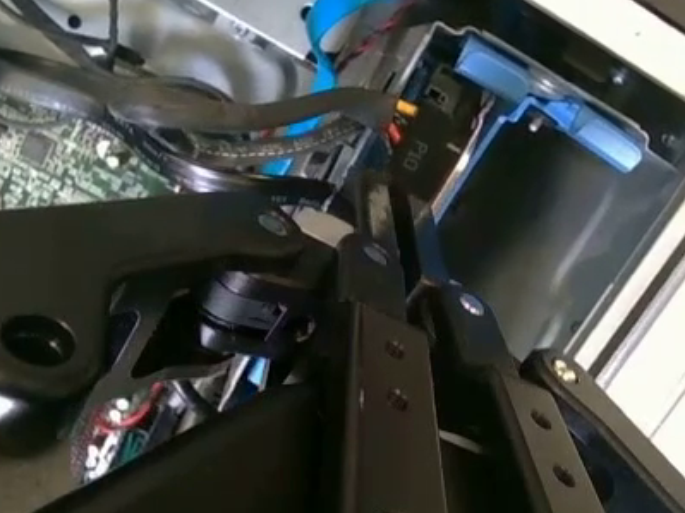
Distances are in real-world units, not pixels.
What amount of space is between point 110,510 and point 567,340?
0.437 feet

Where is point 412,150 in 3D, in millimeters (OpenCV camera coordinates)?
(17, -26, 166)

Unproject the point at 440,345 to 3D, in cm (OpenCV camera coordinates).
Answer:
(1.7, 1.6, 12.0)

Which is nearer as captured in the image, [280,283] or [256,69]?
[280,283]

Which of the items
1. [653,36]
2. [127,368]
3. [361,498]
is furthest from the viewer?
[653,36]

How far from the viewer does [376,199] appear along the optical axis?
0.15 meters

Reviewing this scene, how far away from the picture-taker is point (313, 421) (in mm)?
89

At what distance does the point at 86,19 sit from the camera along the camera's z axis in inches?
11.42

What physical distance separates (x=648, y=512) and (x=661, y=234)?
0.246 ft

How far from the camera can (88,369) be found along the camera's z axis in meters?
0.07

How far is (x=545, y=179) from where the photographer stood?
9.15 inches

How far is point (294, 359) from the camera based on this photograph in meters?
0.11

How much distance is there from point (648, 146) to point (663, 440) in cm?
24.7

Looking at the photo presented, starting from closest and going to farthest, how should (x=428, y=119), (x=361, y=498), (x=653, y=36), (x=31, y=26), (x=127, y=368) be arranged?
(x=361, y=498) < (x=127, y=368) < (x=653, y=36) < (x=428, y=119) < (x=31, y=26)

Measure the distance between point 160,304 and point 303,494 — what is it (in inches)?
1.45

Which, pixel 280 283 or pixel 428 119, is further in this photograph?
pixel 428 119

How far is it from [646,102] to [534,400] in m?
0.09

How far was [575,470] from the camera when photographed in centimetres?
8.8

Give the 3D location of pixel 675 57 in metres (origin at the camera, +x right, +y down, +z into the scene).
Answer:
(0.070, -0.042, 0.140)

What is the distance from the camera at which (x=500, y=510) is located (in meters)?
0.09

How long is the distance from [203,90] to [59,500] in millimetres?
238

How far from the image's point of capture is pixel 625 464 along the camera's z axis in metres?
0.10

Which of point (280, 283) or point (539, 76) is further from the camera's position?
point (539, 76)
